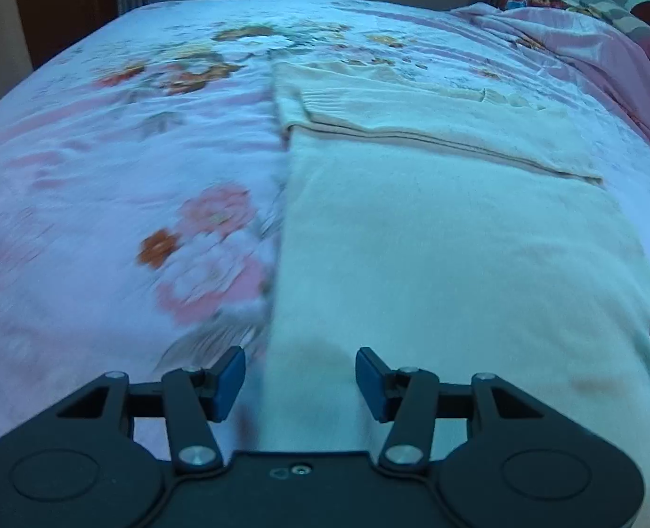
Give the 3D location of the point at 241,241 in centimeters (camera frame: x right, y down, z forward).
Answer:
(-5.5, -1.5, 22.6)

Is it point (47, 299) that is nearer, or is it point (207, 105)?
point (47, 299)

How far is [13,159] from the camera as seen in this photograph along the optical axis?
0.293 meters

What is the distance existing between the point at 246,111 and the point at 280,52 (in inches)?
8.24

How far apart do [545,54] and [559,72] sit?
0.083m

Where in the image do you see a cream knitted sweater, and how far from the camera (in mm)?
(451, 243), 235 mm

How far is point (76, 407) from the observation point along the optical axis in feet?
0.224

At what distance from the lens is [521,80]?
0.521 m

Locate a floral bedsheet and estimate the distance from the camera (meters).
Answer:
(99, 197), 0.254 meters

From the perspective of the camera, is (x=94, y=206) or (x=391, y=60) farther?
(x=391, y=60)

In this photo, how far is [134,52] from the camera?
51.2 centimetres

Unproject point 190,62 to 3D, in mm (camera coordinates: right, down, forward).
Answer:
(-200, -312, 445)

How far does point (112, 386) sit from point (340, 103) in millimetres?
337

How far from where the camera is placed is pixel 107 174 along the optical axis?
0.275 m

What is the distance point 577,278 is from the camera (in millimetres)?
228

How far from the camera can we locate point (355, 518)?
45 mm

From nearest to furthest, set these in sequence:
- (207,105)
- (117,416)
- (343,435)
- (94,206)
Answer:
(117,416)
(343,435)
(94,206)
(207,105)

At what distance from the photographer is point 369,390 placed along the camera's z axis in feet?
0.393

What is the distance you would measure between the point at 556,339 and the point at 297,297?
173 mm
